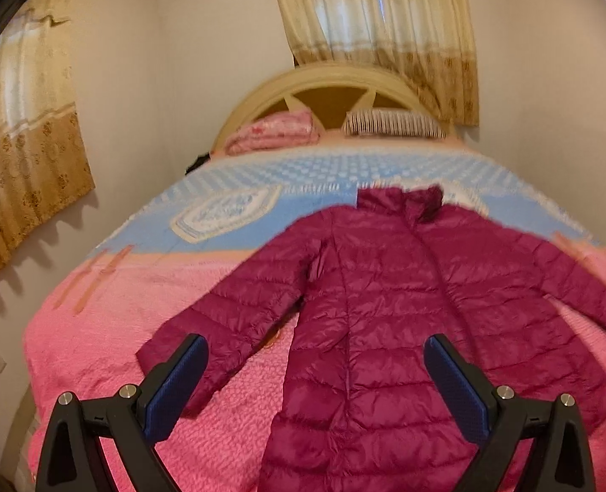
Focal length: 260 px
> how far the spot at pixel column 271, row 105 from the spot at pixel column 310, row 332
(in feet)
6.1 ft
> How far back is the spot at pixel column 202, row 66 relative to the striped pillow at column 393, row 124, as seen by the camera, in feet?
0.7 ft
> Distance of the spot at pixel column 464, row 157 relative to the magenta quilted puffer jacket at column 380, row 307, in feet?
3.6 ft
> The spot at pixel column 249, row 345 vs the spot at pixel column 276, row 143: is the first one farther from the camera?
no
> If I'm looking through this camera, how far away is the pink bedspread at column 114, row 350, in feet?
1.0 ft
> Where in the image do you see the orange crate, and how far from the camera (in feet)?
This image doesn't seem to have an orange crate in it.
